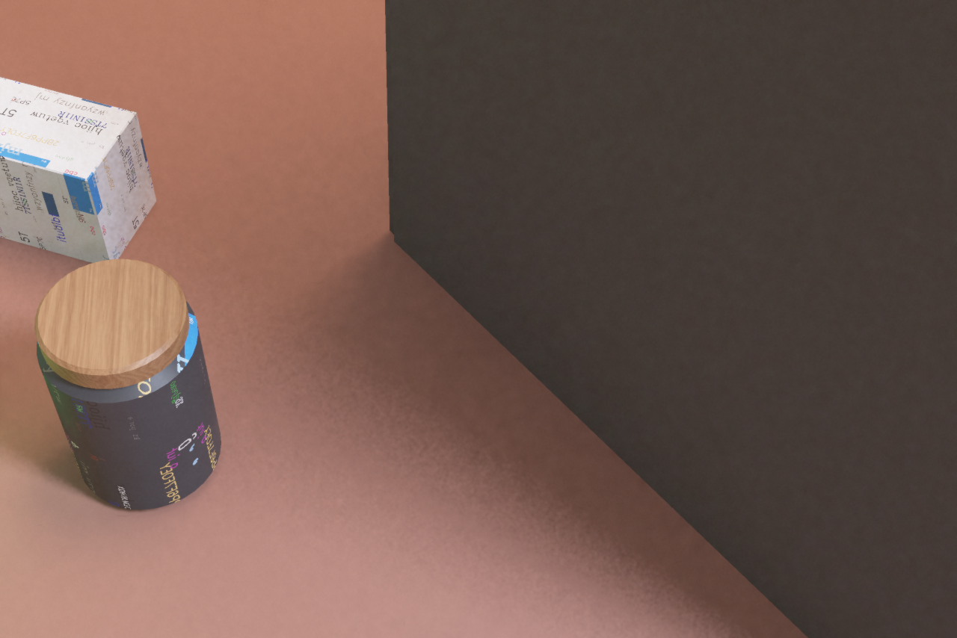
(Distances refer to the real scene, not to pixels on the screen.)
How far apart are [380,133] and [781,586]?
0.408 metres

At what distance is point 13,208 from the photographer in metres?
0.783

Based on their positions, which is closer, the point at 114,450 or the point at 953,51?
the point at 953,51

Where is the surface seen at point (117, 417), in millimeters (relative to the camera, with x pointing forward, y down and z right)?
(621, 47, -173)

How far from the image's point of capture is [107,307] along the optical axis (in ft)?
2.039

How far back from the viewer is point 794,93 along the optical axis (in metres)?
0.477

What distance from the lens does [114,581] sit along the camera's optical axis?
0.670 metres

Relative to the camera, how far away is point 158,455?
0.655 m

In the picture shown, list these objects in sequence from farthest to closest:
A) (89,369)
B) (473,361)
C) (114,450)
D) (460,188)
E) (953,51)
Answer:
1. (473,361)
2. (460,188)
3. (114,450)
4. (89,369)
5. (953,51)

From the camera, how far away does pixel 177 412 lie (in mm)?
641

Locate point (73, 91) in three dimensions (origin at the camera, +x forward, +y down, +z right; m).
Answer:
(0.896, -0.157, -0.279)

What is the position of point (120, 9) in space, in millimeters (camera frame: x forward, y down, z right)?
(952, -227, -262)

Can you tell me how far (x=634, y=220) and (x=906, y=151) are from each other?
0.556 ft

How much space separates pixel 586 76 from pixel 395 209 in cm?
24.7

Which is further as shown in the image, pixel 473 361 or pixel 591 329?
pixel 473 361

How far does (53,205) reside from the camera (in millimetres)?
767

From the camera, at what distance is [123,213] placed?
2.604 ft

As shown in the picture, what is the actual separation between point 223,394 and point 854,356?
0.371 meters

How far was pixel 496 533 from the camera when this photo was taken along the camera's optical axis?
2.283ft

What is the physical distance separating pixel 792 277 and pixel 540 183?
0.160 metres

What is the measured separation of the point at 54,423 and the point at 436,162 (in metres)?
0.259

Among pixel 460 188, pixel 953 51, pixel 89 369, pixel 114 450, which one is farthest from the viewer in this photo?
pixel 460 188
